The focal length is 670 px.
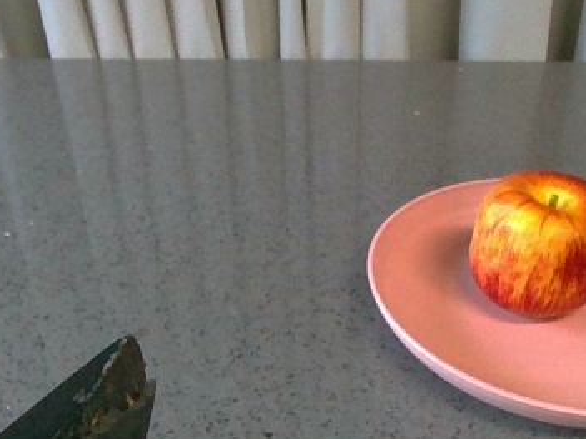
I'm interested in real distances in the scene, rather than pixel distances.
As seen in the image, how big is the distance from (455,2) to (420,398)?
0.53m

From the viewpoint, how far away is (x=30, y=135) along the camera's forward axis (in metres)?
0.56

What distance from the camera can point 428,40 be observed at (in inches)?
28.20

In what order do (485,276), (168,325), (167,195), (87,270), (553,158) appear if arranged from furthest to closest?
(553,158)
(167,195)
(87,270)
(168,325)
(485,276)

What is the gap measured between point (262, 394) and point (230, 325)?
0.171ft

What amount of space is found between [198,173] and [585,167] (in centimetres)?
28.9

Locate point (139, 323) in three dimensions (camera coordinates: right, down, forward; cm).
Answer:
(-7.8, 5.3, 34.7)

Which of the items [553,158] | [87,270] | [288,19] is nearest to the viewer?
[87,270]

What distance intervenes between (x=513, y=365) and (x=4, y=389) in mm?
232

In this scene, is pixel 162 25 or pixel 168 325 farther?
pixel 162 25

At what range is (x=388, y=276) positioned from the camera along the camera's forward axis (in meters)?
0.34

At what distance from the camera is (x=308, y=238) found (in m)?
0.41

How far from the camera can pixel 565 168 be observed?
48.4 centimetres

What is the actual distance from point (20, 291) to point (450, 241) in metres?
0.24

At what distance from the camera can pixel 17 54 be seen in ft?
2.49

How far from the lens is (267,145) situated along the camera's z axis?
0.53 m

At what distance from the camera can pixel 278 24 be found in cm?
71.4

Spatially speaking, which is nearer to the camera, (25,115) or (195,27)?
(25,115)

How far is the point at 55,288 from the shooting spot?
0.38 m

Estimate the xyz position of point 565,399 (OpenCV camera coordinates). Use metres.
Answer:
(0.120, 0.080, 0.284)

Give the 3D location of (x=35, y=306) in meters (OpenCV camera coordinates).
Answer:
(-0.135, 0.046, 0.363)

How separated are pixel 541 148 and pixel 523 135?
2.8cm
